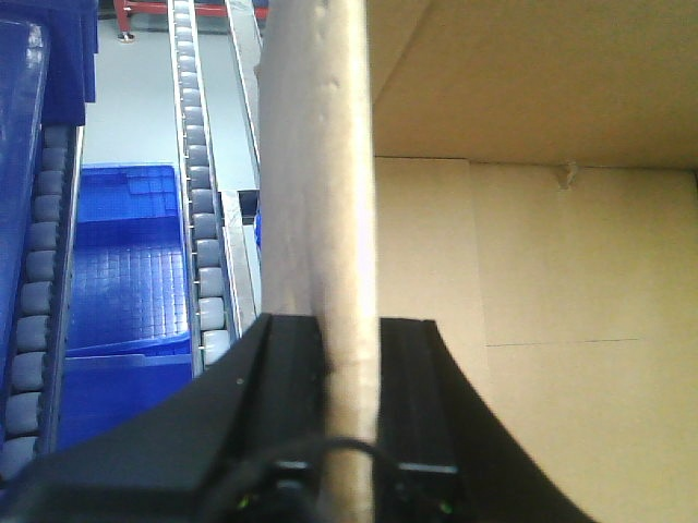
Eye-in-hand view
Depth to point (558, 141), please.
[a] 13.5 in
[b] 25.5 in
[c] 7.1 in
a

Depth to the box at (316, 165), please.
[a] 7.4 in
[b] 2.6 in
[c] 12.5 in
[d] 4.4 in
d

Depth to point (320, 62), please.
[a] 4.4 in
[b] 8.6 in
a

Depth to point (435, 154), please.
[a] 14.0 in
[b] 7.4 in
a

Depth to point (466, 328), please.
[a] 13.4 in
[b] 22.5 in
a

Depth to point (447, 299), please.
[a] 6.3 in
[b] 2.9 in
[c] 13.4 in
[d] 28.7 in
c

